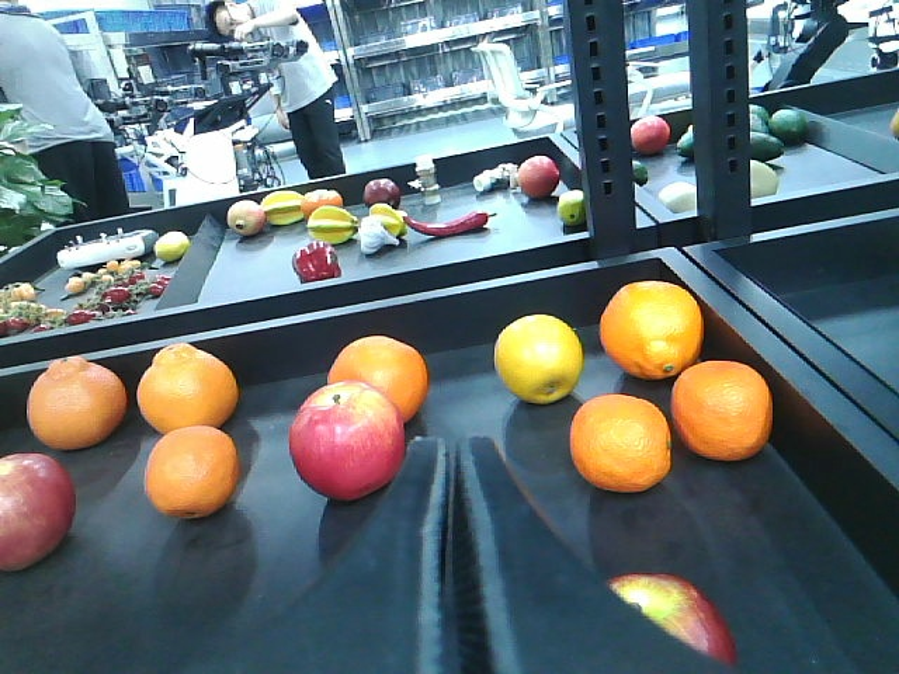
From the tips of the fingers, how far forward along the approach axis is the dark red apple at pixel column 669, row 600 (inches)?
Something like 6.4 inches.

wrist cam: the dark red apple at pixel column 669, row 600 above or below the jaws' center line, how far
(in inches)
Target offset 7.0 inches down.

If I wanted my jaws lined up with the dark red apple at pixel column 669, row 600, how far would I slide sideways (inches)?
It's 4.3 inches right.

